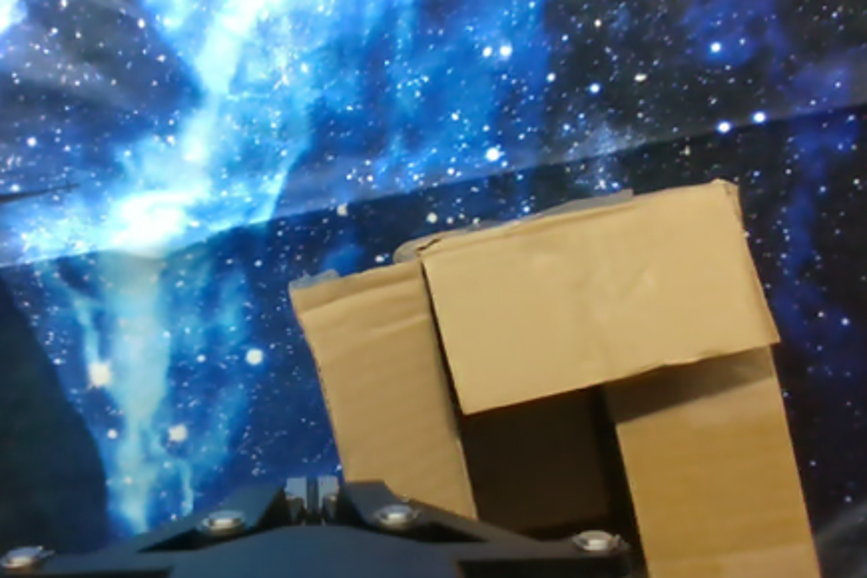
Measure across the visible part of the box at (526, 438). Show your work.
Real size ≈ 15.5 cm
Edges: (345, 471), (781, 392)
Size in pixels = √((781 - 345)² + (471 - 392)²) = 443 px
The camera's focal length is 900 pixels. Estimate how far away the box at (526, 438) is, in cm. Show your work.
Depth = focal length × real size / size in pixels = 900 × 15.5 / 443 = 31.5 cm
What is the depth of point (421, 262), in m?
0.31
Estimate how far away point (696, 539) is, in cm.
31.8
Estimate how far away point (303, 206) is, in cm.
44.4
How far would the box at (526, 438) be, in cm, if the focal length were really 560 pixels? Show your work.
Depth = focal length × real size / size in pixels = 560 × 15.5 / 443 = 19.6 cm
